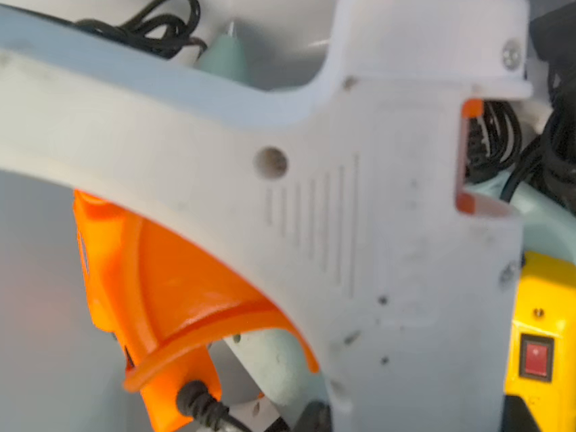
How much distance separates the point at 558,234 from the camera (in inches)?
5.48

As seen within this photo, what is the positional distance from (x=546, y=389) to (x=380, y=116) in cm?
12.5

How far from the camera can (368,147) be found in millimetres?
62

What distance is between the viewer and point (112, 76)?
70mm

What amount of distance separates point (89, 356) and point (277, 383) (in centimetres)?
15.0

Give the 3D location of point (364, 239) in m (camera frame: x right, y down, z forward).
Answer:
(0.011, 0.003, 0.065)

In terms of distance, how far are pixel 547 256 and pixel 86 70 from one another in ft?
0.46

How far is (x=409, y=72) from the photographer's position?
58 millimetres

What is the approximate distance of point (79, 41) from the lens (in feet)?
0.24

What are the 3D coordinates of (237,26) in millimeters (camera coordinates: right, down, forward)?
(-23, -88, 230)

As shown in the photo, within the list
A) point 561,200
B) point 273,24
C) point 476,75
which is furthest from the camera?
point 273,24

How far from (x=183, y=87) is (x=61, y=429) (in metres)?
0.27

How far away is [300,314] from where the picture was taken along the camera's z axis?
0.232ft

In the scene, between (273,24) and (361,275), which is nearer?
(361,275)

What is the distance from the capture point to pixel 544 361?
0.14 metres

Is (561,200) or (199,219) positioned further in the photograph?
(561,200)

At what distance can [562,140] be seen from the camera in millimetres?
151

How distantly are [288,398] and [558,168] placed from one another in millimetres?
136

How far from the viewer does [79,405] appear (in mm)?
297

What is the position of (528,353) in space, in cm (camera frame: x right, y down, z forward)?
(7.8, 4.2, 13.8)

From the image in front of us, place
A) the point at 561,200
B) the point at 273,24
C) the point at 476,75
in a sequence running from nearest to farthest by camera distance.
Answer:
the point at 476,75, the point at 561,200, the point at 273,24

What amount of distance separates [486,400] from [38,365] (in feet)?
0.88
